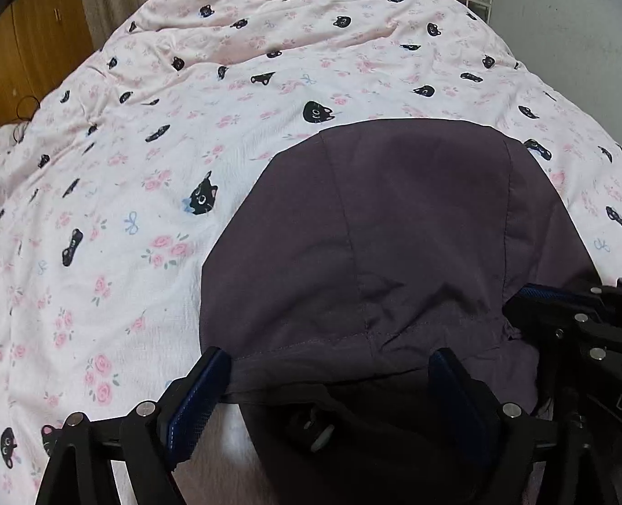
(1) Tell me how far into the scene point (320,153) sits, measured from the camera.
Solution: I'd estimate 121 mm.
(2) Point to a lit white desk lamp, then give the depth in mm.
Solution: I can't find the lit white desk lamp in this picture.
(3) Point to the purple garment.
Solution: (398,224)
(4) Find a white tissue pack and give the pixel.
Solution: I don't see the white tissue pack anywhere in the frame.
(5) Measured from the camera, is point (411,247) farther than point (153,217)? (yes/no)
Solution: no
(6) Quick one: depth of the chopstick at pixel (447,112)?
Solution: I don't see a chopstick.
